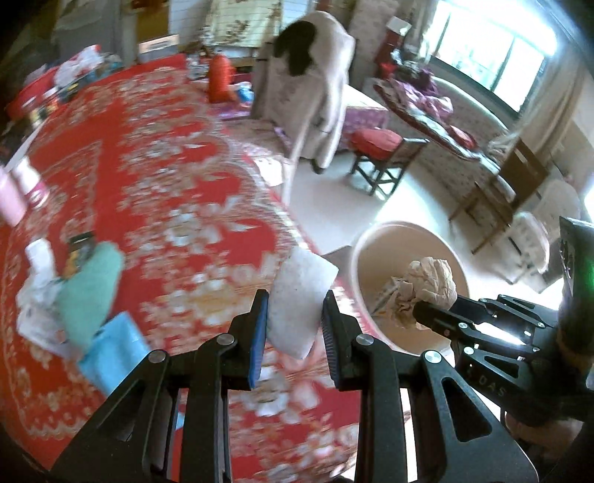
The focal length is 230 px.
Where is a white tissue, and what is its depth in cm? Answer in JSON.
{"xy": [304, 279], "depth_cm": 10.9}
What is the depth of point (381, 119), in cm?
158.2
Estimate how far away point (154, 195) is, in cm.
28.0
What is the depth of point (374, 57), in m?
2.211
